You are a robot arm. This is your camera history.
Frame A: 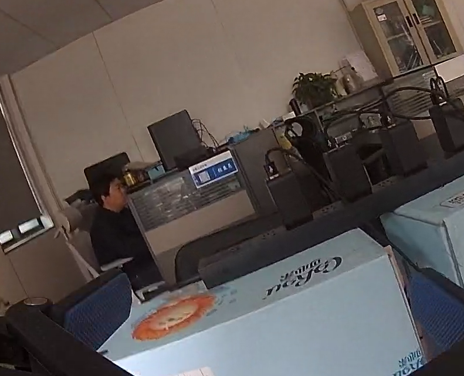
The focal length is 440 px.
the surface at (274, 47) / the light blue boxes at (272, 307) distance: 3.75 meters.
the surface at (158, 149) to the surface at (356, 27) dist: 2.13 meters.
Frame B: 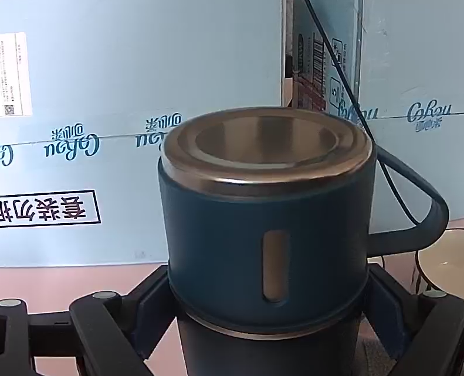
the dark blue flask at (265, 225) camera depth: 0.09 meters.
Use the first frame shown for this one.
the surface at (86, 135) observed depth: 3.99 meters.
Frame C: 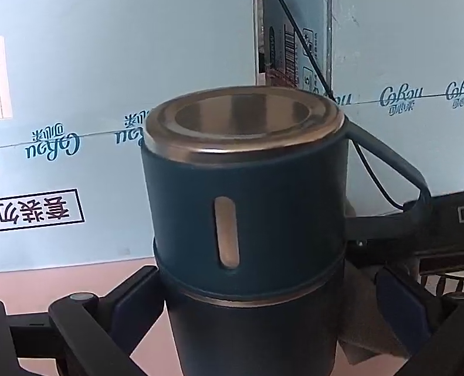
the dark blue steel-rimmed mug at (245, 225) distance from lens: 0.10 meters.
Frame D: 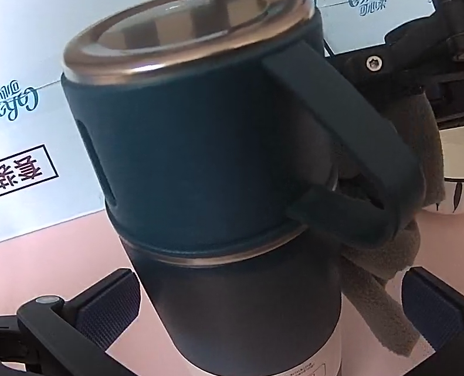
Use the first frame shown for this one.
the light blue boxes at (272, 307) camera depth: 0.42 meters.
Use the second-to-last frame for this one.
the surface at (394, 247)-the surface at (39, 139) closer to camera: The surface at (394, 247).
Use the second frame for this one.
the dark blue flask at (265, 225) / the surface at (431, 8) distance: 0.34 meters.
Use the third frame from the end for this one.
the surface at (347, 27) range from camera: 0.35 meters.
